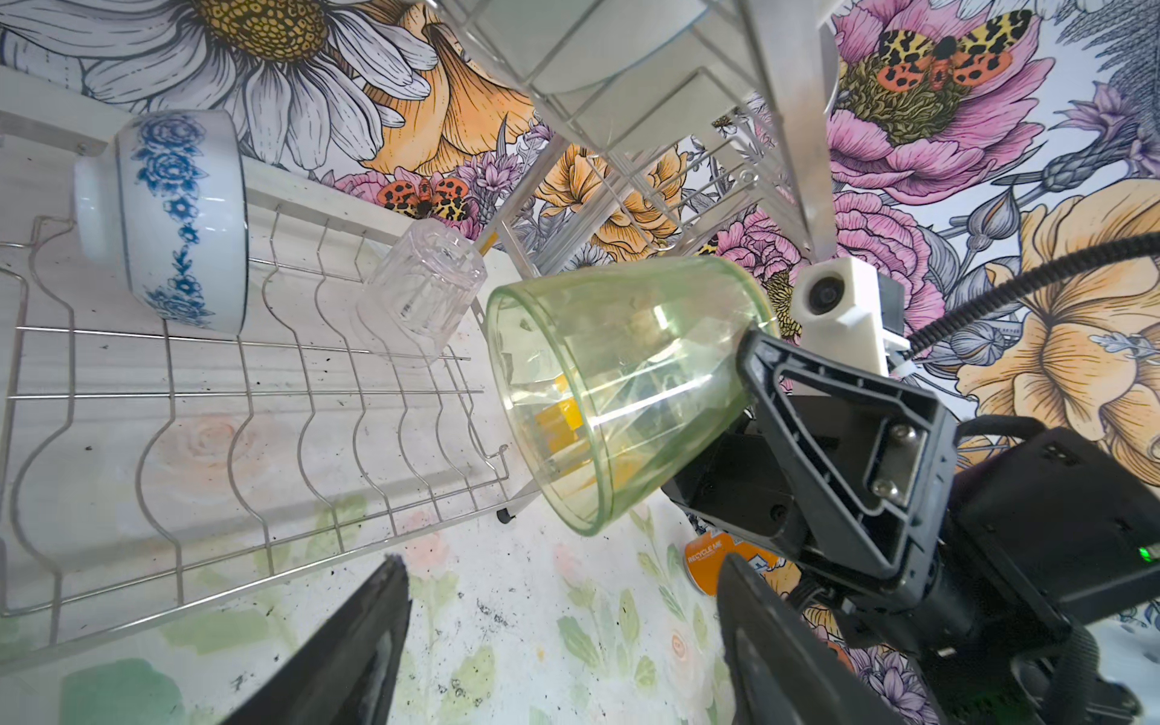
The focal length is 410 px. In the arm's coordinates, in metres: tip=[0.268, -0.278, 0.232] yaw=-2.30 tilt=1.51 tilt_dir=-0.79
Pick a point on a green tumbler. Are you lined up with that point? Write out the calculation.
Green tumbler: at (621, 388)
Spot straight below the gripper: below the picture
Offset right in the picture ≈ -0.001 m
Offset up in the picture ≈ 0.043 m
Picture right, in the arm's axes = (cos(yaw), sin(yaw)) = (cos(-2.30), sin(-2.30)) = (-0.666, -0.746)
Picture up, in the arm's axes = (-sin(yaw), cos(yaw)) = (0.746, -0.666)
Move = offset right × picture right + offset up × picture up = -0.001 × (-0.666, -0.746) + 0.043 × (0.746, -0.666) = (0.033, -0.028) m
Goal = tip + move = (0.268, -0.278) + (0.033, -0.028) = (0.301, -0.306) m
Distance to move = √(0.033² + (-0.028)²) = 0.043 m
Lined up (within 0.02 m)? 0.043 ≥ 0.02, so no
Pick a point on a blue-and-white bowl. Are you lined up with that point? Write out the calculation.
Blue-and-white bowl: at (170, 219)
Spot straight below the gripper: below the picture
Offset right in the picture ≈ -0.162 m
Offset up in the picture ≈ 0.137 m
Picture right, in the arm's axes = (cos(yaw), sin(yaw)) = (cos(-2.30), sin(-2.30)) = (-0.666, -0.746)
Picture up, in the arm's axes = (-sin(yaw), cos(yaw)) = (0.746, -0.666)
Move = offset right × picture right + offset up × picture up = -0.162 × (-0.666, -0.746) + 0.137 × (0.746, -0.666) = (0.210, 0.030) m
Goal = tip + move = (0.268, -0.278) + (0.210, 0.030) = (0.478, -0.248) m
Distance to move = √(0.210² + 0.030²) = 0.212 m
Lined up (within 0.02 m)? 0.212 ≥ 0.02, so no
